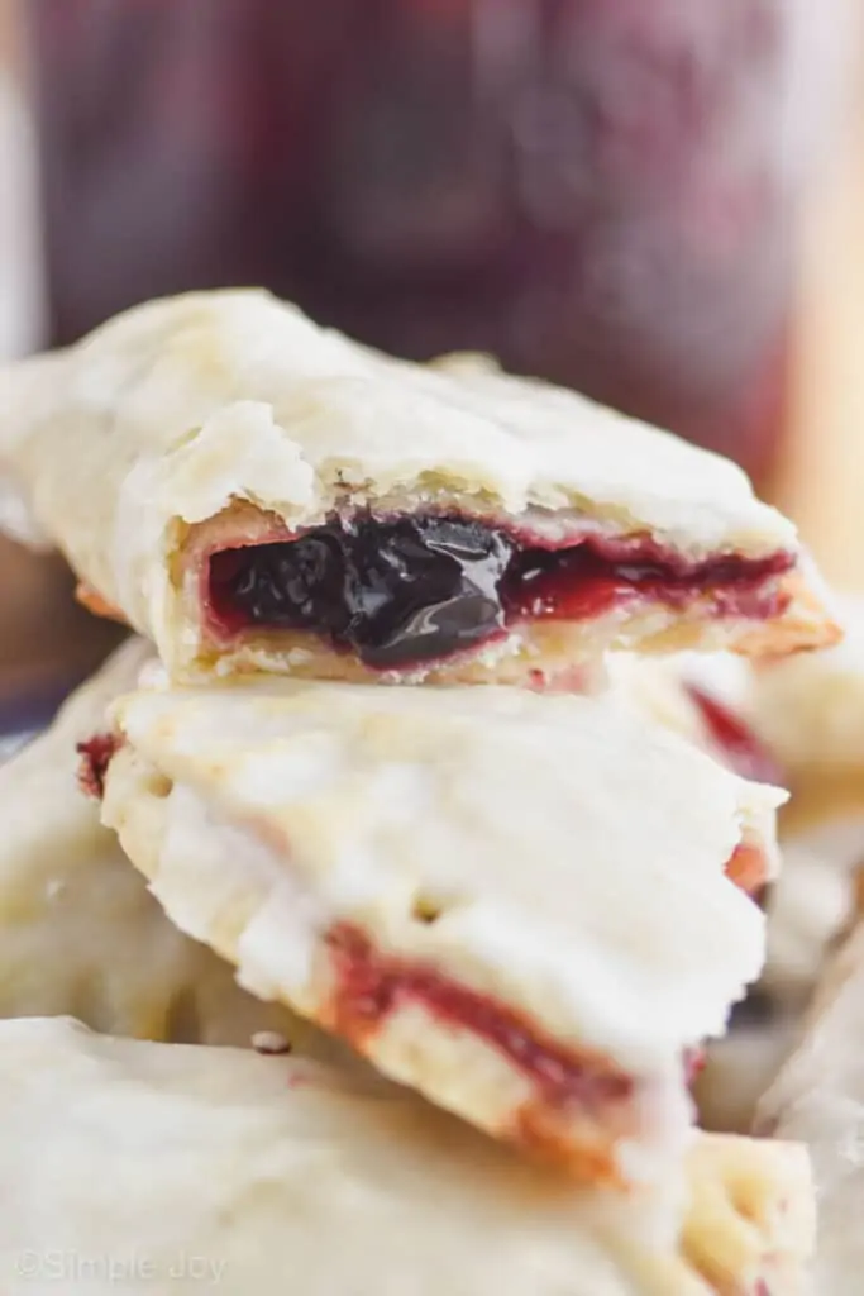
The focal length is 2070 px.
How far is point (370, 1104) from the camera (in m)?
0.22
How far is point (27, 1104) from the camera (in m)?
0.22
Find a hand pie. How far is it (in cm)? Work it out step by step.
Location: (462, 889)
Edges: (99, 739), (736, 997)
Size in the image = sqrt((736 - 99)^2 + (997 - 739)^2) = 687 px
Actual size: about 7.0 cm
Distance from the camera = focal length * actual size / size in the image = 2070 * 7.0 / 687 = 21.1 cm
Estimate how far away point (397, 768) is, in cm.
22.2
